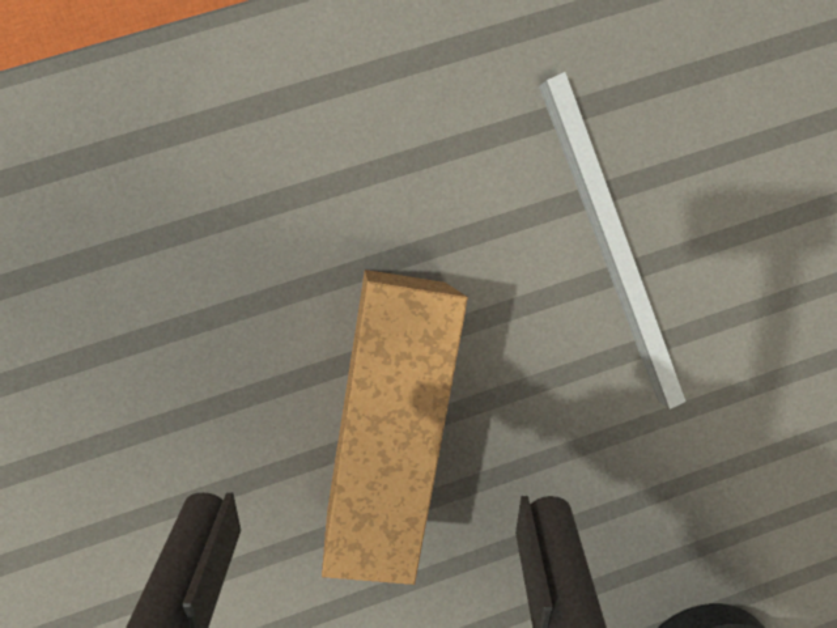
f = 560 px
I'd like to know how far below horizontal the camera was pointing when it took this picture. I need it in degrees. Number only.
78
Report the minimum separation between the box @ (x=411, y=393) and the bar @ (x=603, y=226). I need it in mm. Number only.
78
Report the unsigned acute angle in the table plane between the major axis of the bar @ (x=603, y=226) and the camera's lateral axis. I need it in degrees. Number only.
66
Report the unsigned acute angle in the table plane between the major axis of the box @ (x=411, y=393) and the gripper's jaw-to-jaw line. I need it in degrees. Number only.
81
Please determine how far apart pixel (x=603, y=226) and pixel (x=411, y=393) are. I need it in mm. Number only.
125
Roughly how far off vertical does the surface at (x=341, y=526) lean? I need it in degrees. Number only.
90
